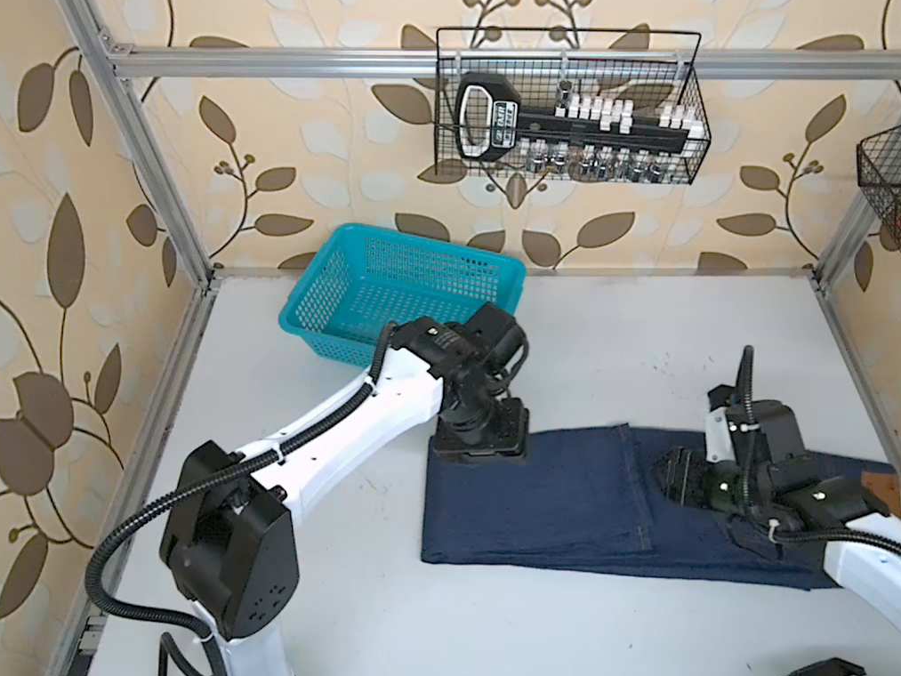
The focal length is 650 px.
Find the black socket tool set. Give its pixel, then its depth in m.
(570, 134), 0.860 m
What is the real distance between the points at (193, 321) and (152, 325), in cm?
12.9
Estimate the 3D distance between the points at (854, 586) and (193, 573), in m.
0.536
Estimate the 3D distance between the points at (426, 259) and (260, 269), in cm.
34.8
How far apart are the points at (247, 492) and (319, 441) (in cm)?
6.4
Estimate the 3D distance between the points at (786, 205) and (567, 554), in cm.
72.4
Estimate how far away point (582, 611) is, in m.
0.858
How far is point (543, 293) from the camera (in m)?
1.242
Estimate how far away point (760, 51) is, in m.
0.932
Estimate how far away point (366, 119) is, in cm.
101.8
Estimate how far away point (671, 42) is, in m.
0.912
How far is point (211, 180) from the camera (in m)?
1.109
